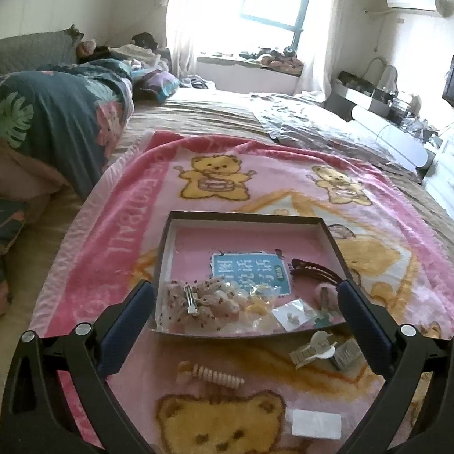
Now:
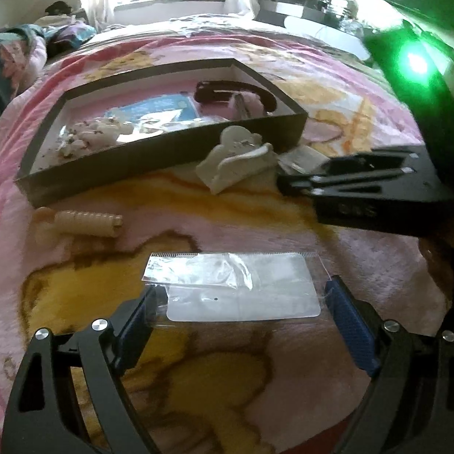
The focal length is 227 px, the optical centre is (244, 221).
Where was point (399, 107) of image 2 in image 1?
[439, 256]
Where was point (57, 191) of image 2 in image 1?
[186, 342]
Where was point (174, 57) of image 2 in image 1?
[265, 179]
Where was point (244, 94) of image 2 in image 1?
[328, 288]
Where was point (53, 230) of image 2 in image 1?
[191, 376]
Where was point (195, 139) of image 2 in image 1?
[294, 335]
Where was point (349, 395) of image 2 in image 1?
out of view
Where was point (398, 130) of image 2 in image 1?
[430, 290]
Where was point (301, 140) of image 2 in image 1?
hidden
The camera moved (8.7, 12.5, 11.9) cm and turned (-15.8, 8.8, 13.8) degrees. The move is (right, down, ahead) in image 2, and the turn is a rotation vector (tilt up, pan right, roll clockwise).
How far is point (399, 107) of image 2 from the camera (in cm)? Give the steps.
Match in image 1: (439, 256)
Lens distortion: too large to triangulate
Depth ≈ 42.7 cm
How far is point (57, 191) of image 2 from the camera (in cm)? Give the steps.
Match in image 1: (186, 342)
Lens distortion: too large to triangulate
Depth ≈ 15.2 cm
